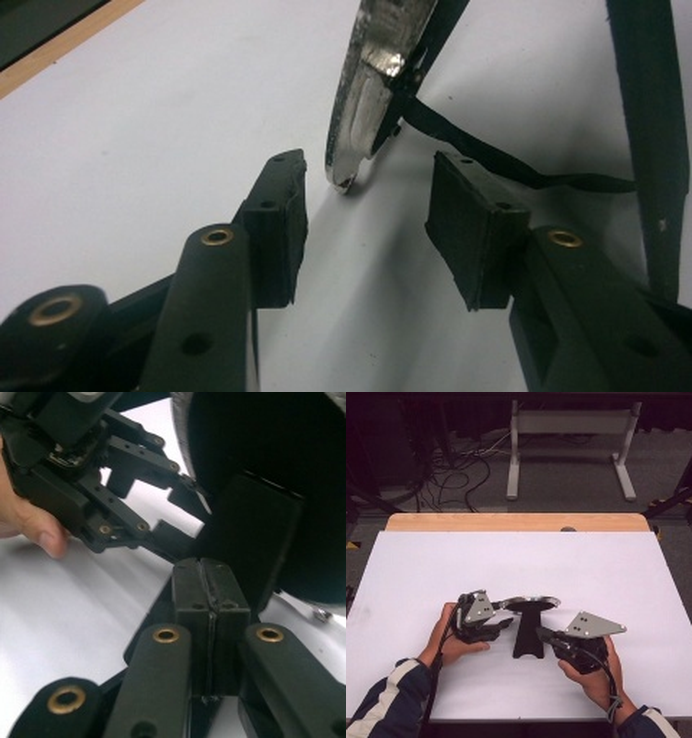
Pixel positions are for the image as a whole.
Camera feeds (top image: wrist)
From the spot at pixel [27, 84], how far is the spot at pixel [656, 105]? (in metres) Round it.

About 0.35 metres

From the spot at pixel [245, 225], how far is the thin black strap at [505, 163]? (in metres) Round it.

About 0.12 metres

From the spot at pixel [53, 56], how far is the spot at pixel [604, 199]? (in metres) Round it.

About 0.40 metres

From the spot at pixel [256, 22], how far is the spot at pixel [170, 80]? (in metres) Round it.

About 0.08 metres

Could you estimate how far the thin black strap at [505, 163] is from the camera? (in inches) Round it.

About 6 inches

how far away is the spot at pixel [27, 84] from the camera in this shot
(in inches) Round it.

About 10 inches

